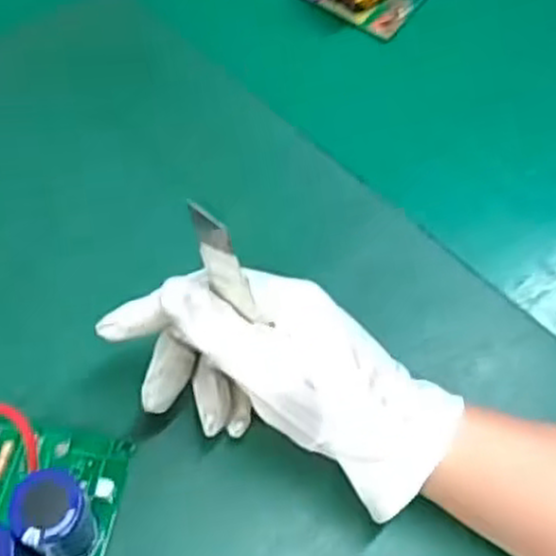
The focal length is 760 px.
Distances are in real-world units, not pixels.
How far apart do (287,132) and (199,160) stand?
6.0 cm

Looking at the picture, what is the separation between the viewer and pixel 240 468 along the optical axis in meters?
0.374

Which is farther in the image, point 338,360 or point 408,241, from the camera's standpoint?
point 408,241

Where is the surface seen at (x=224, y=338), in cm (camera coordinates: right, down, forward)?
(-2.3, 2.5, 31.5)

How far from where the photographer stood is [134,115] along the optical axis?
0.473 m

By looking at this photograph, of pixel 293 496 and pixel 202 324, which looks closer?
pixel 202 324

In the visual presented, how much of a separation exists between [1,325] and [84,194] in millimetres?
93

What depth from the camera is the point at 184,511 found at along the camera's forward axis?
0.362 meters

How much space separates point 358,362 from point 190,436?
0.101 metres

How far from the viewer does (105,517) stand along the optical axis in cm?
35.3

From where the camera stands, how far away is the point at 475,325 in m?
0.421

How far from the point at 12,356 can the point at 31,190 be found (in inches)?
4.23

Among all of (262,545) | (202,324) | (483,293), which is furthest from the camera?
(483,293)

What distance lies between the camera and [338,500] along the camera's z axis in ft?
1.220

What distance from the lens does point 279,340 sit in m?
0.321

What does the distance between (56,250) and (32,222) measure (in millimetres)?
25

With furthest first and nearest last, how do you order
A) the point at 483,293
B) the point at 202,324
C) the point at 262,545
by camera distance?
the point at 483,293 > the point at 262,545 > the point at 202,324

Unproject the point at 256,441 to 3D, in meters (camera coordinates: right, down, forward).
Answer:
(-0.011, 0.081, 0.380)

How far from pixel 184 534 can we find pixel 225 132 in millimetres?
242

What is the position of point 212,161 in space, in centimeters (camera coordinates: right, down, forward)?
(-4.1, -7.3, 46.5)

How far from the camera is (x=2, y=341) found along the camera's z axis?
1.307 feet

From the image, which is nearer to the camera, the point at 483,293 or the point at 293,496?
the point at 293,496

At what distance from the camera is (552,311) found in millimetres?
435
